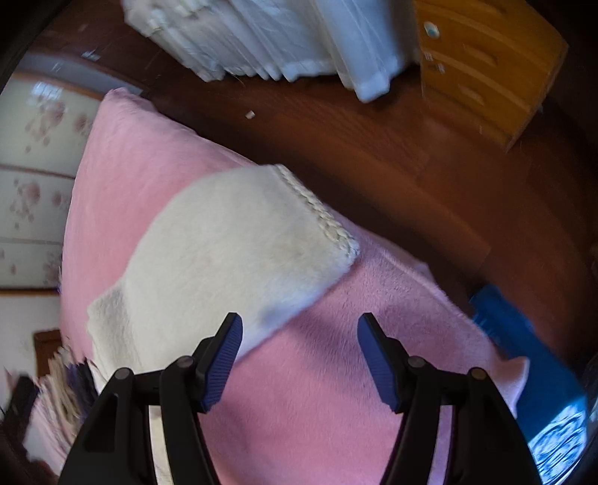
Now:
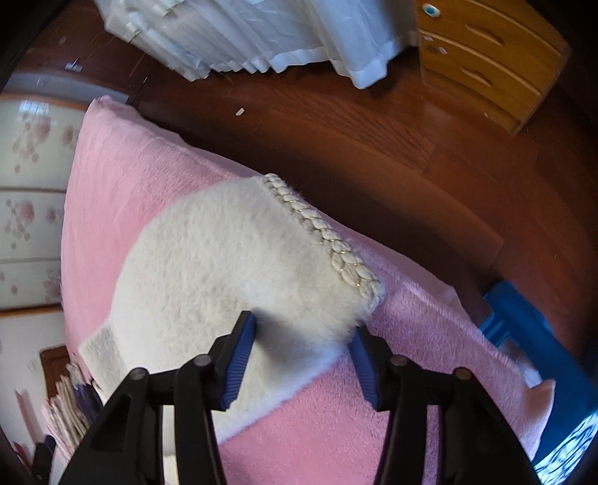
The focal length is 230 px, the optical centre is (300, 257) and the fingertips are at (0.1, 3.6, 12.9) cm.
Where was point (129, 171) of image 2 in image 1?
[158, 154]
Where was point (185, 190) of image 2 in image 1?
[209, 171]
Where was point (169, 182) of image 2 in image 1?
[196, 164]
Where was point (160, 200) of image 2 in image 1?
[187, 177]
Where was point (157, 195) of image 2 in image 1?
[184, 173]
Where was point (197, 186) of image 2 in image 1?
[219, 169]
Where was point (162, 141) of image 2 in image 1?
[186, 132]
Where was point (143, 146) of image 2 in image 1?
[170, 134]
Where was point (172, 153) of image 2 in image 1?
[196, 143]
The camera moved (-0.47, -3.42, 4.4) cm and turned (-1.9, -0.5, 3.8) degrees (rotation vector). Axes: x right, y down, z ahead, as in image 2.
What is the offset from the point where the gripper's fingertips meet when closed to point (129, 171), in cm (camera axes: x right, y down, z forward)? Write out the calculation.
In image 1: (158, 154)
Lens distortion: too large to triangulate
Depth by eye ≈ 18.2 cm
Right of the camera ≈ -18.3 cm
Down from the camera ≈ -9.2 cm
From the fingertips = (right, down, depth) − fingertips = (-18.3, -9.2, 18.2) − (0.1, 3.6, 12.9) = (-18.4, -12.8, 5.3) cm
Would the fingertips close on that exact spot? no
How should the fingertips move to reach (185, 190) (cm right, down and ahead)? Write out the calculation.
In image 1: (209, 171)
Lens distortion: too large to triangulate
Depth by eye ≈ 15.3 cm
Right of the camera ≈ -8.7 cm
Down from the camera ≈ -5.0 cm
From the fingertips = (right, down, depth) − fingertips = (-8.7, -5.0, 15.3) − (0.1, 3.6, 12.9) = (-8.8, -8.6, 2.4) cm
Would the fingertips close on that exact spot? no
